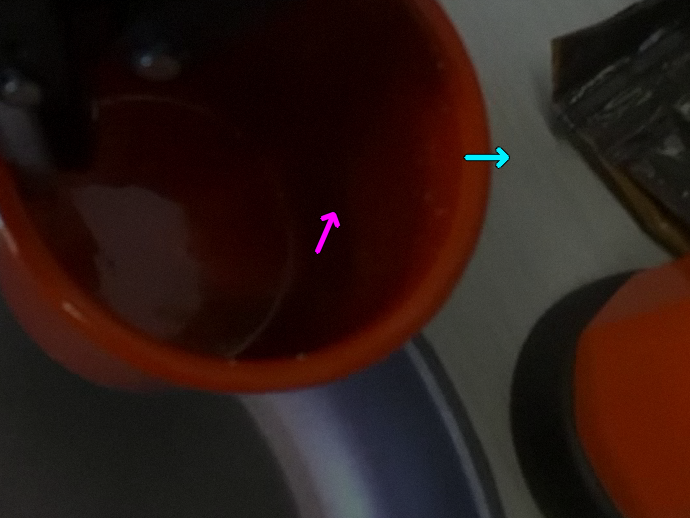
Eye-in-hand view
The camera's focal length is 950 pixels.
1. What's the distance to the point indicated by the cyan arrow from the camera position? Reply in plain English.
The distance between the lens and the point indicated by the cyan arrow is 0.384m.
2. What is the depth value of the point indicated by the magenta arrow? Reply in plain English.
The z-distance from the camera to the point indicated by the magenta arrow is 0.218m.
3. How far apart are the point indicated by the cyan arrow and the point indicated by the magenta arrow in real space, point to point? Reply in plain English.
Between the point indicated by the cyan arrow and the point indicated by the magenta arrow, the distance is 0.180m.
